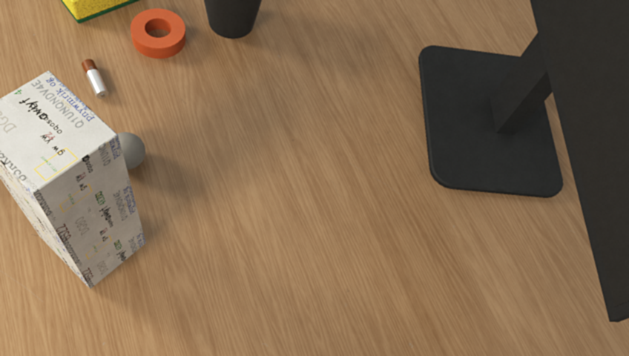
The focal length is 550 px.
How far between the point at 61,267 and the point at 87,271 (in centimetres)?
5.5

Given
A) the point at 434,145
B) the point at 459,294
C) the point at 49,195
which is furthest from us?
the point at 434,145

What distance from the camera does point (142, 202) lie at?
582mm

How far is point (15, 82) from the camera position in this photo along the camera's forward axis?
2.055ft

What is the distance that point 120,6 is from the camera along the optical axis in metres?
0.701

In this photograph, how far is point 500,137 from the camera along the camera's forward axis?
0.692m

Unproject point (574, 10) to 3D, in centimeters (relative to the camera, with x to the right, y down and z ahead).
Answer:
(25.1, -16.2, 53.3)

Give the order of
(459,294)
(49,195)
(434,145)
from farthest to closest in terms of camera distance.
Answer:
(434,145)
(459,294)
(49,195)

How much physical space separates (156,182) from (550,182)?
0.464m

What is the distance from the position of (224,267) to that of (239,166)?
4.73 inches

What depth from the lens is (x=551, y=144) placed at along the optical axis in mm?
701

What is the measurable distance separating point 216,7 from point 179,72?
90 mm

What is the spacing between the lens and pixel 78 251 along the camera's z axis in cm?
45.9

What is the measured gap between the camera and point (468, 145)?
0.678m

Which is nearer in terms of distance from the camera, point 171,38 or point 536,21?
point 536,21

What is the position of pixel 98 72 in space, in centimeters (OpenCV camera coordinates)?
(-25.0, -12.2, 63.8)

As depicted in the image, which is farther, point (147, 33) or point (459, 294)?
point (147, 33)

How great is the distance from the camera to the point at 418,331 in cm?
56.4

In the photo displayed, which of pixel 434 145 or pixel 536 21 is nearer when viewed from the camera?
pixel 536 21

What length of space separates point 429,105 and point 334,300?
28.4 centimetres

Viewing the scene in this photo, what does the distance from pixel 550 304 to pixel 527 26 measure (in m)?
0.425

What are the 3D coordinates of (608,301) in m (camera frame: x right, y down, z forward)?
(0.239, 0.100, 0.448)

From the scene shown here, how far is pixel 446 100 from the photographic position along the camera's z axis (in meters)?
0.707
